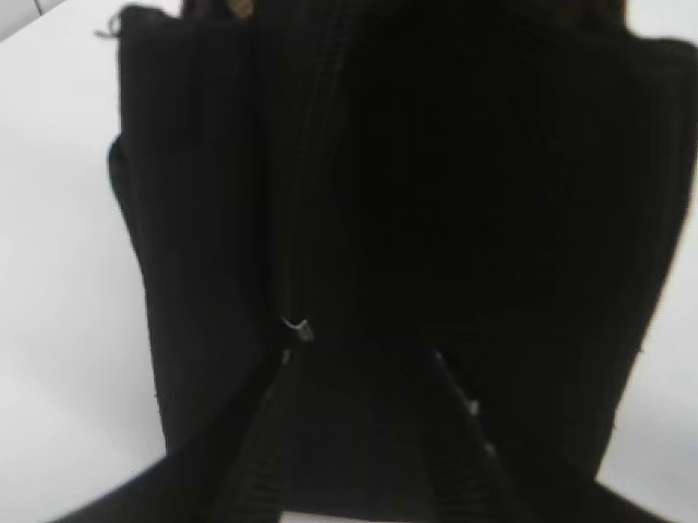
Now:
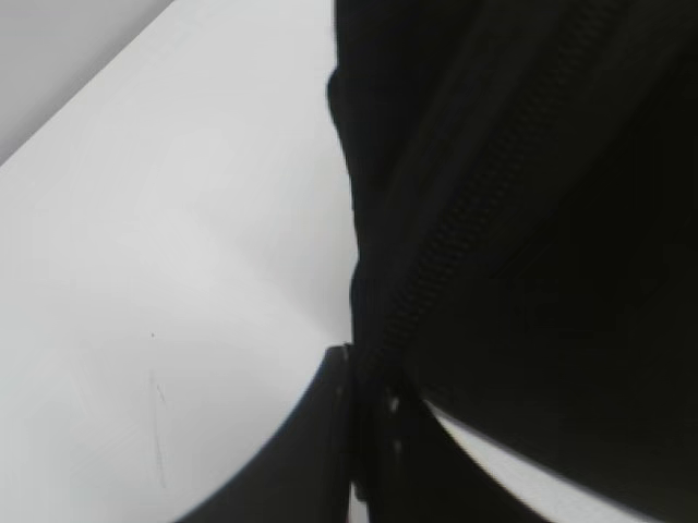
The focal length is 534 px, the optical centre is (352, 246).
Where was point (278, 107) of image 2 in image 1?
[14, 196]
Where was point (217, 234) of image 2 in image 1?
out of view
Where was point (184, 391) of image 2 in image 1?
out of view
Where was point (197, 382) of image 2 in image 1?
out of view
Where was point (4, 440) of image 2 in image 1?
out of view
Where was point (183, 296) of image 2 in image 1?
out of view
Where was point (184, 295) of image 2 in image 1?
out of view
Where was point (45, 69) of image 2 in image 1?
out of view
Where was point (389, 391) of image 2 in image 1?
on the gripper
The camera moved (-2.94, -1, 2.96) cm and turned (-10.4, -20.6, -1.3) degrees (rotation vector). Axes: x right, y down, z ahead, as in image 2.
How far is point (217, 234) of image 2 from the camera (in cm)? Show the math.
Same point in image 1: out of view, so can't triangulate
Estimated depth ≈ 28.9 cm
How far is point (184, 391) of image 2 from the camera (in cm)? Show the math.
Same point in image 1: out of view, so can't triangulate
Estimated depth ≈ 25.4 cm
